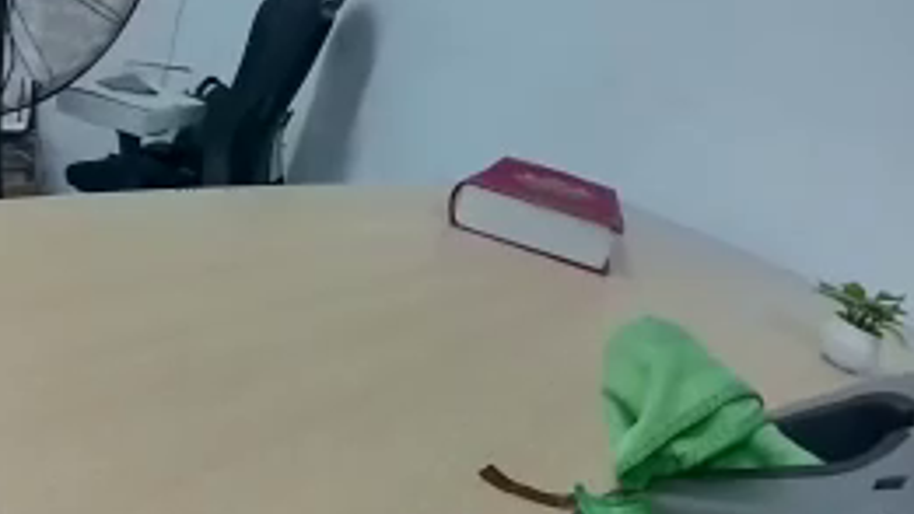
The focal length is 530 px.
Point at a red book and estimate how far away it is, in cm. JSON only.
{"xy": [541, 208], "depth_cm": 51.7}
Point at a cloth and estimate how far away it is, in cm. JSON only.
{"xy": [681, 414], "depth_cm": 17.4}
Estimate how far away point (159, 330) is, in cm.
26.1
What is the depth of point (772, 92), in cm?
84.5
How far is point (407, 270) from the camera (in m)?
0.41
